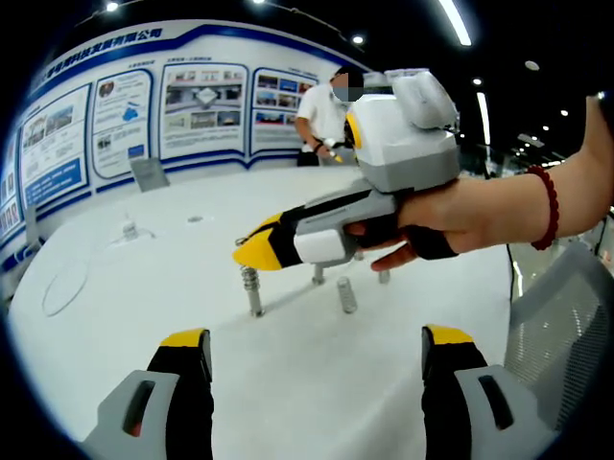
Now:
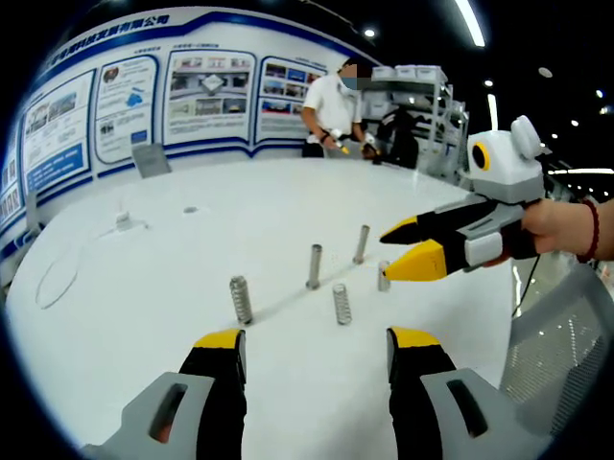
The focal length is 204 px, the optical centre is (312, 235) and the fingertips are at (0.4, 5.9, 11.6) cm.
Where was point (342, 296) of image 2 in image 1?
[347, 288]
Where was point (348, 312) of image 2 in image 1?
[353, 302]
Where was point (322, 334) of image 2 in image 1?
[328, 323]
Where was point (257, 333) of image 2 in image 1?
[266, 325]
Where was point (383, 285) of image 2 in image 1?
[384, 277]
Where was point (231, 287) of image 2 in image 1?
[243, 278]
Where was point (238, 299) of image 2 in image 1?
[250, 290]
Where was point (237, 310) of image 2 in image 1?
[250, 301]
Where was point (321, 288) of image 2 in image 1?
[326, 283]
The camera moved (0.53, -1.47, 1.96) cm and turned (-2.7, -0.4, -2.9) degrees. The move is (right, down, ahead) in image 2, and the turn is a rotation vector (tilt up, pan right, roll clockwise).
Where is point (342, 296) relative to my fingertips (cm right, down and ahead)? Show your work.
Same point in image 1: (347, 288)
Lens distortion: too large to triangulate
Depth by eye ≈ 22.2 cm
Right of the camera ≈ 3.4 cm
Down from the camera ≈ 7.0 cm
From the fingertips = (right, down, depth) − fingertips = (3.4, 7.0, 22.2) − (0.4, 5.9, 11.6) = (3.0, 1.1, 10.6) cm
If I closed now, would that point be between the fingertips? no
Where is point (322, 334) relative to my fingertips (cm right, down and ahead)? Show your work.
Same point in image 1: (328, 323)
Lens distortion: too large to triangulate
Depth by eye ≈ 18.3 cm
Right of the camera ≈ 1.0 cm
Down from the camera ≈ 9.8 cm
From the fingertips = (right, down, depth) − fingertips = (1.0, 9.8, 18.3) − (0.4, 5.9, 11.6) = (0.6, 3.9, 6.7) cm
If I closed now, would that point be between the fingertips? no
